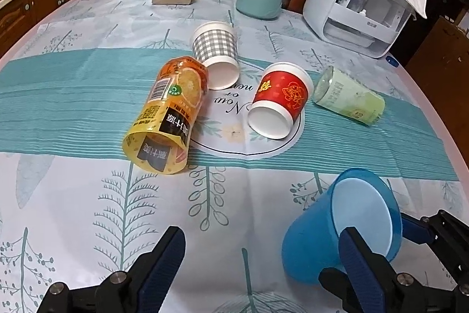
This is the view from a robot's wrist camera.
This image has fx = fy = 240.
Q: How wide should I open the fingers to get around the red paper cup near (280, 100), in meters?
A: Around 0.058 meters, I'd say.
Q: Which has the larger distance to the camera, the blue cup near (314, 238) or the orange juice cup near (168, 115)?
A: The orange juice cup, it's more distant.
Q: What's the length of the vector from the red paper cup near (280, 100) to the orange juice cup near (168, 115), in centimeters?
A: approx 12.0 centimeters
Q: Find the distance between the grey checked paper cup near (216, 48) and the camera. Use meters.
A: I'd say 0.272 meters.
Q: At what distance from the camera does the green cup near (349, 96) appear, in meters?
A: Somewhere near 0.312 meters.
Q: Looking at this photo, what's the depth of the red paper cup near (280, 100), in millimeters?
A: It's about 248 millimeters away.
